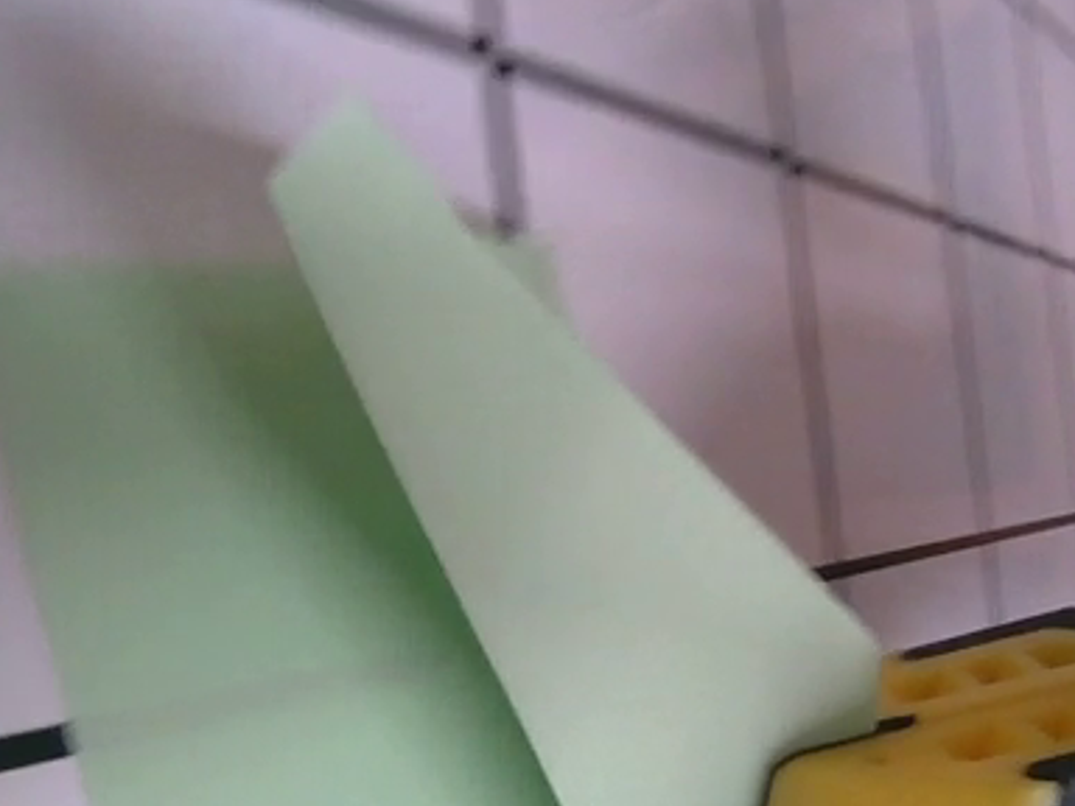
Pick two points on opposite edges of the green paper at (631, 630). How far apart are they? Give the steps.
True size: about 4.2 cm
Opposite edges: (507, 692), (789, 553)
Size in the image = sqrt((789 - 507)^2 + (692 - 553)^2) = 314 px
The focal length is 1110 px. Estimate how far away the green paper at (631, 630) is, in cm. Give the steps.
Distance = focal length * true size / size in the image = 1110 * 4.2 / 314 = 14.8 cm
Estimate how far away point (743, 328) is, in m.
0.246
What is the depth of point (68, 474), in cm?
12.9
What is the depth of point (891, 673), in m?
0.181
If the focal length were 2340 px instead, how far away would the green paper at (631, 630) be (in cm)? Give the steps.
Distance = focal length * true size / size in the image = 2340 * 4.2 / 314 = 31.3 cm
